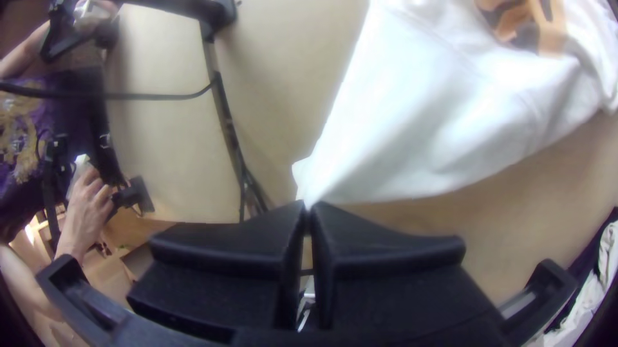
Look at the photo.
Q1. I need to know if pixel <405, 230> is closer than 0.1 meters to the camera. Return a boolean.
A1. false

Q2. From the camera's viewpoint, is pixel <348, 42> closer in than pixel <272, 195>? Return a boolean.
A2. true

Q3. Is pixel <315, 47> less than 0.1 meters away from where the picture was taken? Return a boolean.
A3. false

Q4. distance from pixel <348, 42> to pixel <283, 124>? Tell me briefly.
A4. Looks like 0.100 meters.

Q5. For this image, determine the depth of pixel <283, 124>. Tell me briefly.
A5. Roughly 0.216 meters.

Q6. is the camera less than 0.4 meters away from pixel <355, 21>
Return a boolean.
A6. true

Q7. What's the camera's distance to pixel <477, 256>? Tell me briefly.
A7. Pixel <477, 256> sits about 0.175 meters away.

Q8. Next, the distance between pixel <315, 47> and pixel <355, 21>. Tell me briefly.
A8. That's roughly 0.044 meters.

